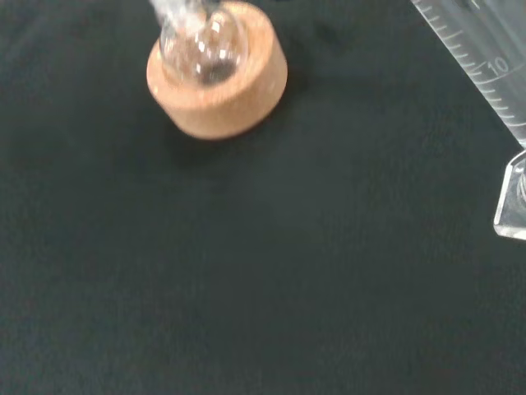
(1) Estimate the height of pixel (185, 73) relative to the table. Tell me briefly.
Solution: It's 37 millimetres up.
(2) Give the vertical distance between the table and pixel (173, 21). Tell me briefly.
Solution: It's 63 millimetres up.
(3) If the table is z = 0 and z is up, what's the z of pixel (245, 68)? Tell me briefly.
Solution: Its height is 30 millimetres.
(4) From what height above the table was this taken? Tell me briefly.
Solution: It's 229 millimetres up.
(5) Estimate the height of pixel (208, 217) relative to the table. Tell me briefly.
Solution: It's 0 millimetres up.
